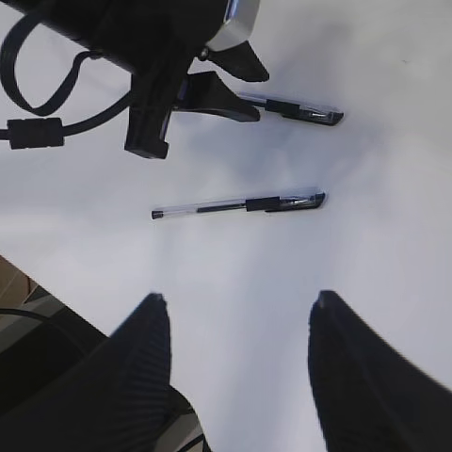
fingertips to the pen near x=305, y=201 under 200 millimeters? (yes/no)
no

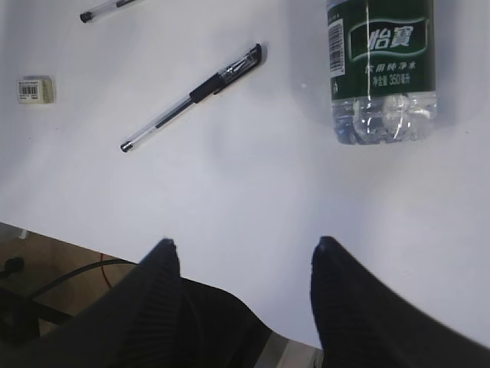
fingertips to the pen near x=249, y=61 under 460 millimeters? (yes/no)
yes

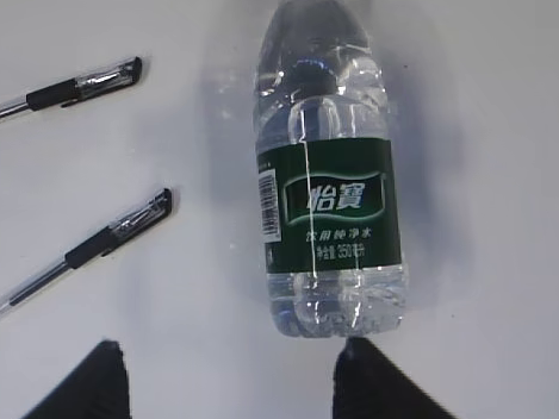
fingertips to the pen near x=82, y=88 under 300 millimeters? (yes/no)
yes

